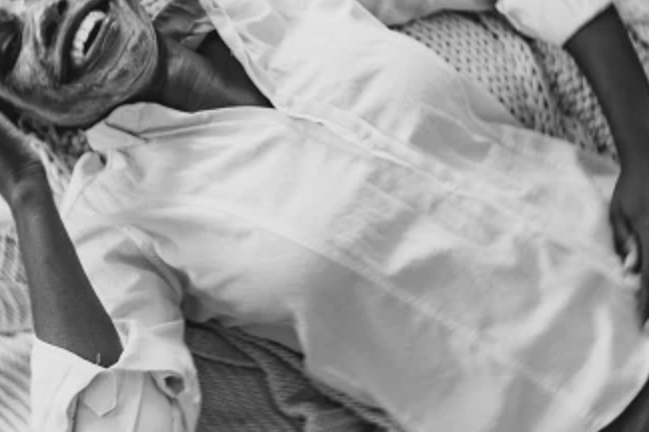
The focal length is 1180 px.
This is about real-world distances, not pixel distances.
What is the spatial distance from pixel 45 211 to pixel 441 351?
13.3 inches

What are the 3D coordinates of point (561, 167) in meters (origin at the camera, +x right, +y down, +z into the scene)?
(0.20, -0.04, 1.03)

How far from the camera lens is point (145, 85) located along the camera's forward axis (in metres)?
0.96

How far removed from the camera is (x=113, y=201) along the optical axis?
3.21 feet

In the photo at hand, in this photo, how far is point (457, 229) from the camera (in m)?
0.96

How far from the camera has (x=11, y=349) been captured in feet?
3.36

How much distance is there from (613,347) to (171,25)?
18.5 inches

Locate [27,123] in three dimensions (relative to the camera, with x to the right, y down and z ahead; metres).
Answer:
(-0.25, -0.08, 0.96)

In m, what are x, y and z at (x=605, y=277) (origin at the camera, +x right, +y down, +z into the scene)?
(0.23, 0.05, 0.98)

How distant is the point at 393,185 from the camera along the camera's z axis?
952 mm

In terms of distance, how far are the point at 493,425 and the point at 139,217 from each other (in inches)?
13.1

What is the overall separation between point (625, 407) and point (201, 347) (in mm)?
361

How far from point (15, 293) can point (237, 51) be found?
297 mm

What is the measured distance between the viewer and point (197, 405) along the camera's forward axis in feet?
3.08

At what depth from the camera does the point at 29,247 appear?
934mm

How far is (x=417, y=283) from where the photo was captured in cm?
95

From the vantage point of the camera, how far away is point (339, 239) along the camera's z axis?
93 cm

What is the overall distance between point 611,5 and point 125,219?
0.46 metres
